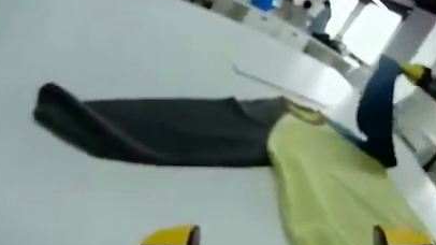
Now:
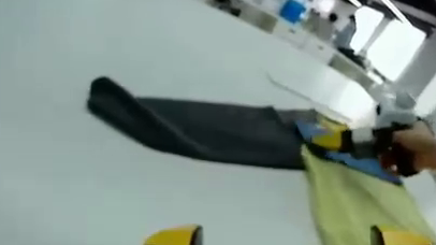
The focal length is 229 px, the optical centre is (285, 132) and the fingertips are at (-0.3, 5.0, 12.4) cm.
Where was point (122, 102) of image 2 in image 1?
[69, 109]
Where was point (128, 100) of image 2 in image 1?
[74, 106]
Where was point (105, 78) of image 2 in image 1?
[52, 84]
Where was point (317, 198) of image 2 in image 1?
[286, 195]
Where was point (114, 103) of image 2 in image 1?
[60, 111]
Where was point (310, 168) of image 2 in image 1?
[279, 163]
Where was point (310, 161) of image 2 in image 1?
[279, 156]
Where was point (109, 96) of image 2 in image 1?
[55, 103]
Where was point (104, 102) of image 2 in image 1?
[51, 110]
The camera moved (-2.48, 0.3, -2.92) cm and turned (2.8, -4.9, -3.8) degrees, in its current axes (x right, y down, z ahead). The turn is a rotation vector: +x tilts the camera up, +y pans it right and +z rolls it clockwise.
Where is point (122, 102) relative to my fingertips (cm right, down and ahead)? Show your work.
Same point in image 1: (69, 109)
Lens distortion: too large to triangulate
Depth by eye: about 20.9 cm
Right of the camera: about -18.3 cm
Down from the camera: about -3.4 cm
From the fingertips = (right, down, depth) - fingertips = (-18.3, -3.4, 20.9) - (-0.3, 5.0, 12.4) = (-18.0, -8.4, 8.5) cm
Between the fingers? no
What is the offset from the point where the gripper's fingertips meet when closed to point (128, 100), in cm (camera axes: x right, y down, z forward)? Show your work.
Same point in image 1: (74, 106)
Lens distortion: too large to triangulate
Depth by eye: about 21.2 cm
Right of the camera: about -17.7 cm
Down from the camera: about -3.6 cm
From the fingertips = (right, down, depth) - fingertips = (-17.7, -3.6, 21.2) - (-0.3, 5.0, 12.4) = (-17.4, -8.6, 8.8) cm
Between the fingers? no
